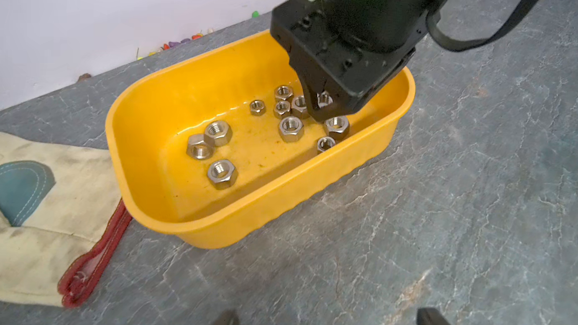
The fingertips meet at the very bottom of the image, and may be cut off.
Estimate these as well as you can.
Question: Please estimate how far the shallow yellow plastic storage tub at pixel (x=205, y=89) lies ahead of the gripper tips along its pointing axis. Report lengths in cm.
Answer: 23.0cm from the fingertips.

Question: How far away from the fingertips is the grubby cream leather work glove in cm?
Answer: I'd put it at 29.7cm.

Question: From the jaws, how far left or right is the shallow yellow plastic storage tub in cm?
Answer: 12.3cm left, more or less.

